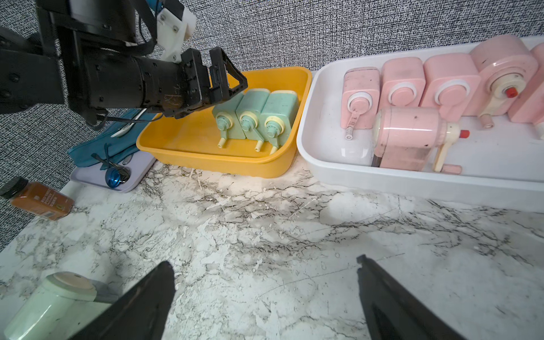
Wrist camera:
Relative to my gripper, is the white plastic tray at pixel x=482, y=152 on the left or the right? right
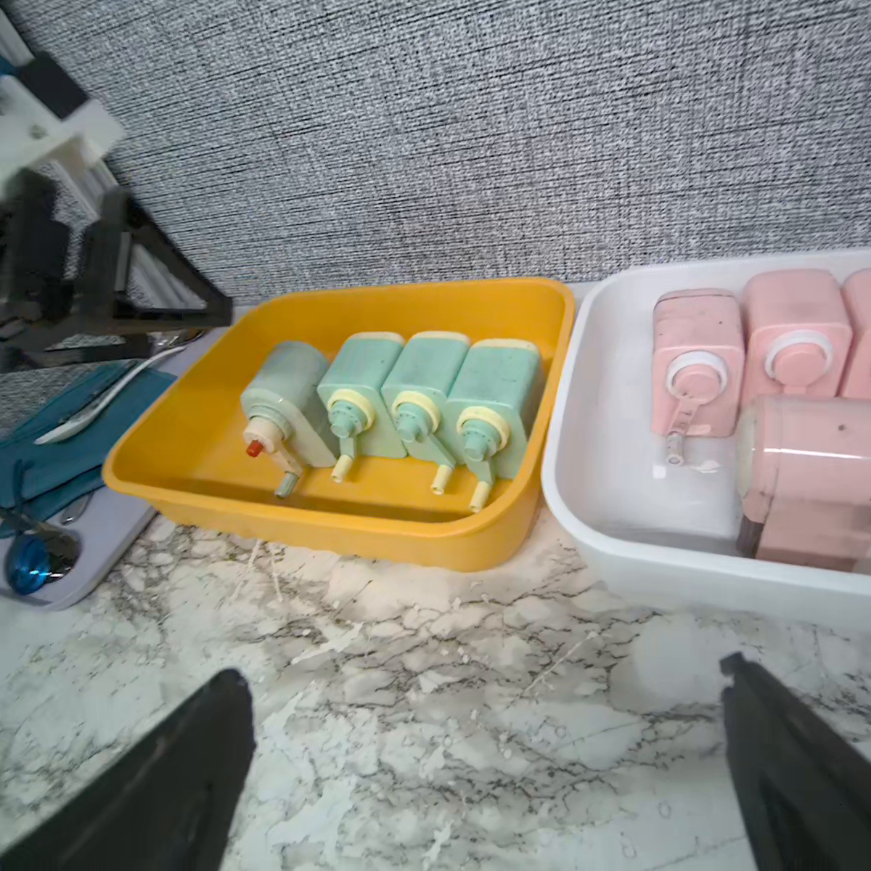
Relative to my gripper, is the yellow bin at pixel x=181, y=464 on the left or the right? left
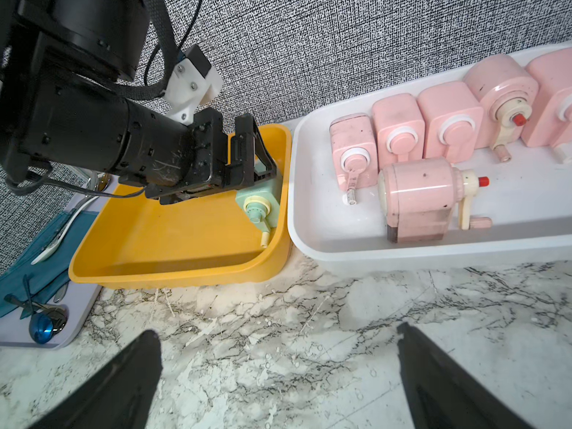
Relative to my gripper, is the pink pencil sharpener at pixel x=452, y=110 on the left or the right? right
